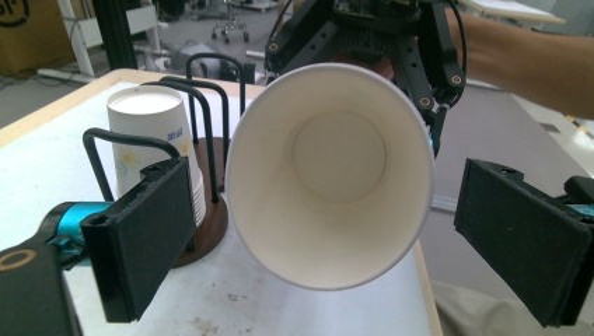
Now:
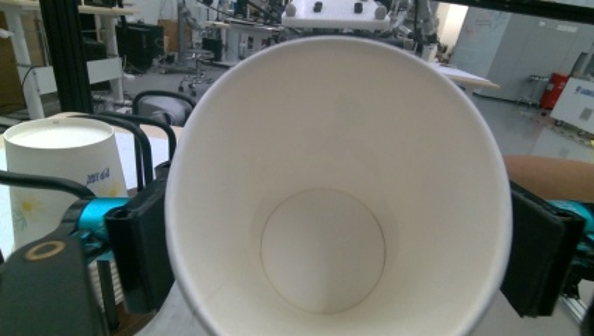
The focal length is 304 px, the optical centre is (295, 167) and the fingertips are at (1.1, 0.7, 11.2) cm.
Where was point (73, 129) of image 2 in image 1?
[151, 96]
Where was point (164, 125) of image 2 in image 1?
[216, 87]
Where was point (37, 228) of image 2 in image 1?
[135, 174]
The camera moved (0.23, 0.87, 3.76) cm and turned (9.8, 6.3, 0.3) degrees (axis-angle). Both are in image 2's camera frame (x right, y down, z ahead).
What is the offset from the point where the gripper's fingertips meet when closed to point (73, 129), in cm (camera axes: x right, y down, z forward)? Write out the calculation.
In image 1: (151, 96)
Lens distortion: small
With the camera's turn undone = (151, 96) rotated by (-9.8, -6.3, -0.3) degrees = (112, 148)
Shift in x = 112 − 73 = 39 px
Pixels from centre = 112 − 295 = -183 px
Depth = (focal length × move right − pixels from centre × move ahead) ÷ shift = (304 × 0.23 − (-183) × 3.76) ÷ 39 = (69.92 − (-688.08)) ÷ 39 = 758 ÷ 39 = 19.4 cm
Right of the camera = (x − centre x) × depth ÷ focal length = (73 − 295) × 19.4 ÷ 304 = -14.2 cm
Down from the camera = (y − centre y) × depth ÷ focal length = (129 − 167) × 19.4 ÷ 304 = -2.4 cm
From the fingertips = (right, down, depth) − fingertips = (-14.2, -2.4, 19.4) − (1.1, 0.7, 11.2) = (-15.3, -3.1, 8.2) cm
Between the fingers? no
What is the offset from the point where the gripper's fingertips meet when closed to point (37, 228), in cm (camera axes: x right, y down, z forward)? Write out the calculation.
In image 1: (135, 174)
Lens distortion: small
With the camera's turn undone = (135, 174) rotated by (-9.8, -6.3, -0.3) degrees = (86, 230)
Shift in x = 86 − 37 = 49 px
Pixels from centre = 86 − 295 = -209 px
Depth = (focal length × move right − pixels from centre × move ahead) ÷ shift = (304 × 0.23 − (-209) × 3.76) ÷ 49 = (69.92 − (-785.84)) ÷ 49 = 855.76 ÷ 49 = 17.5 cm
Right of the camera ≈ -15.0 cm
Down from the camera ≈ 3.6 cm
From the fingertips = (right, down, depth) − fingertips = (-15.0, 3.6, 17.5) − (1.1, 0.7, 11.2) = (-16.1, 2.9, 6.3) cm
Between the fingers? no
